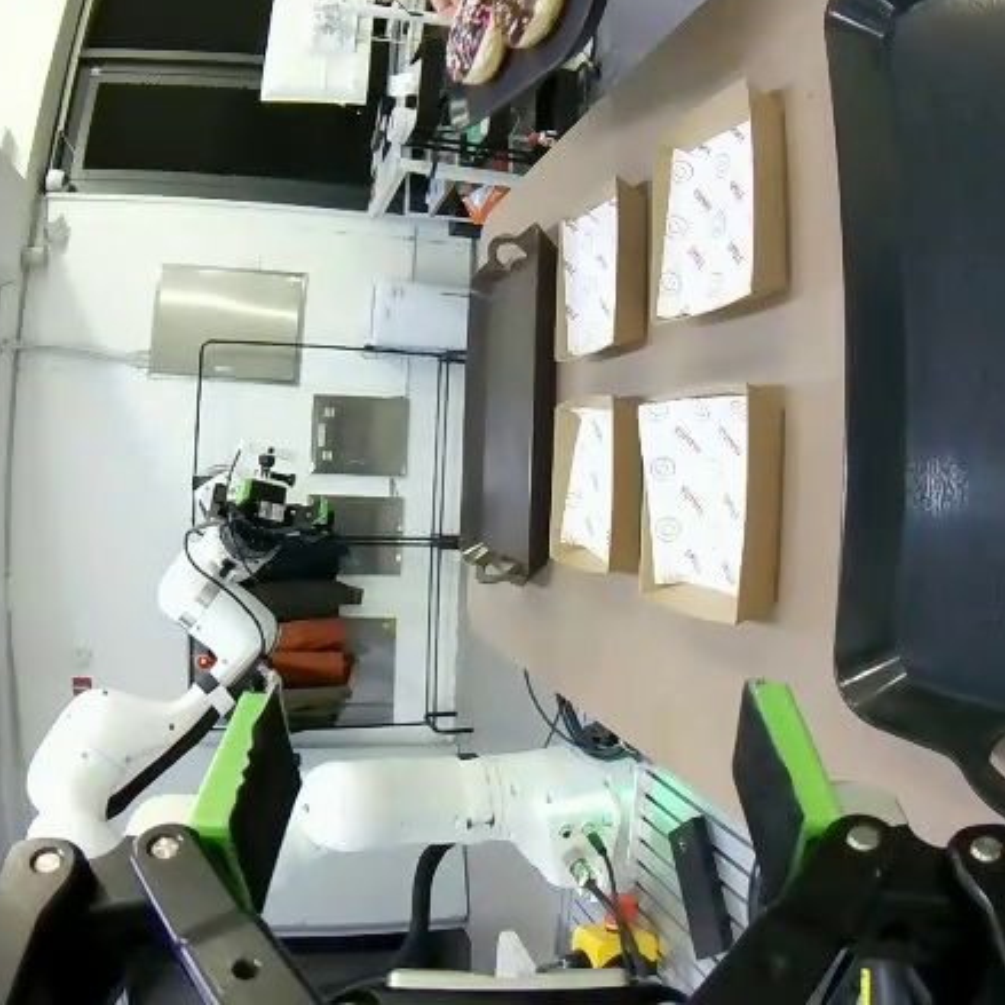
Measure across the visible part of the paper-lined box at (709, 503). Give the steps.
Real size: about 14.8 cm
Opposite edges: (709, 390), (709, 619)
Apparent size = 619 - 390 = 229 px
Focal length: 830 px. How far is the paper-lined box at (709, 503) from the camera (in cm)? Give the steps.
Depth = focal length * real size / apparent size = 830 * 14.8 / 229 = 53.6 cm
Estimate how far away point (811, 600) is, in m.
0.451
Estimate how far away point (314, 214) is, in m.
4.195
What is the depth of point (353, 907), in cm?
414.1
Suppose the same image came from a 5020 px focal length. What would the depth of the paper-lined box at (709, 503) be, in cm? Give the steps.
Depth = focal length * real size / apparent size = 5020 * 14.8 / 229 = 324.4 cm
